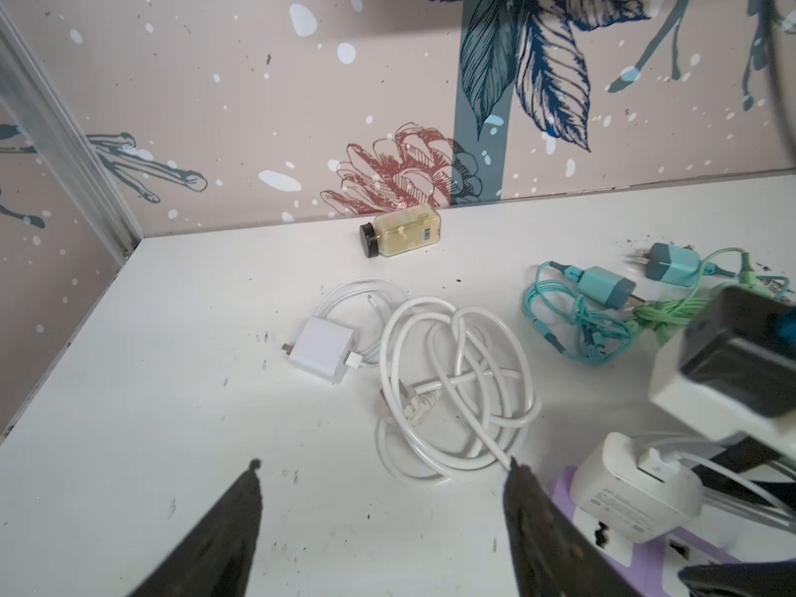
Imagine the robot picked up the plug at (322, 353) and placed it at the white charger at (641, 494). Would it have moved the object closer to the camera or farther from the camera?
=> Closer
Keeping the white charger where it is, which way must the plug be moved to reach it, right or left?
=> Right
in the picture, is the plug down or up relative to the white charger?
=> Up
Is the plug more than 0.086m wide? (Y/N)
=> N
